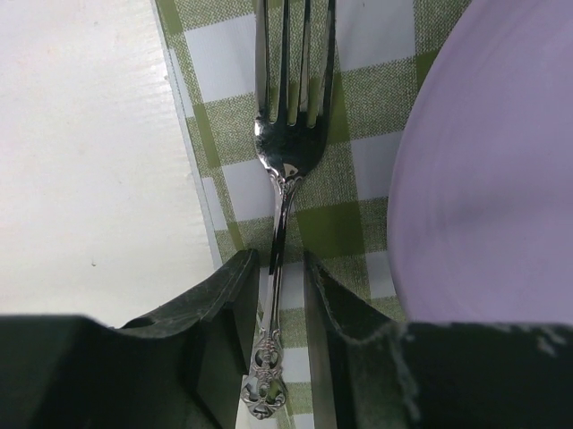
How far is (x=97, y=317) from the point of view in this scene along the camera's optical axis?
177 mm

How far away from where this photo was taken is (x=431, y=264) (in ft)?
0.465

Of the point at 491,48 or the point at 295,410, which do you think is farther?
the point at 295,410

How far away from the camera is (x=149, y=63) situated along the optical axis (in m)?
0.124

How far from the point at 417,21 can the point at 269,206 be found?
0.270 feet

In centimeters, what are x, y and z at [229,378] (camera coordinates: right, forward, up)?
(-1.5, 8.9, -4.1)

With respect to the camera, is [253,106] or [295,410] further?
[295,410]

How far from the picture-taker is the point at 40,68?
12.8cm

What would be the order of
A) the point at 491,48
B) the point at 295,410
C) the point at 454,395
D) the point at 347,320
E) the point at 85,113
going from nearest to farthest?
the point at 454,395 < the point at 347,320 < the point at 491,48 < the point at 85,113 < the point at 295,410

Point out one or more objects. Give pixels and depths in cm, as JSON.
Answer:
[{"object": "fork", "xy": [285, 161], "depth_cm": 13.0}]

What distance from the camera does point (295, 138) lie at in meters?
0.127

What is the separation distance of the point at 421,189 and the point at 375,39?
0.054 metres

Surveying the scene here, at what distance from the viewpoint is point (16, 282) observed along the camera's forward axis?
0.172 metres

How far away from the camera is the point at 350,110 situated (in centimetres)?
12.4

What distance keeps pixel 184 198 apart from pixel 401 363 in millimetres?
127

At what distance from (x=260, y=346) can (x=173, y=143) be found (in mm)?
101

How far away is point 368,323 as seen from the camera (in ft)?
0.244

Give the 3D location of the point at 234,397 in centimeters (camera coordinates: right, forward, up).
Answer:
(-1.6, 9.8, -5.0)
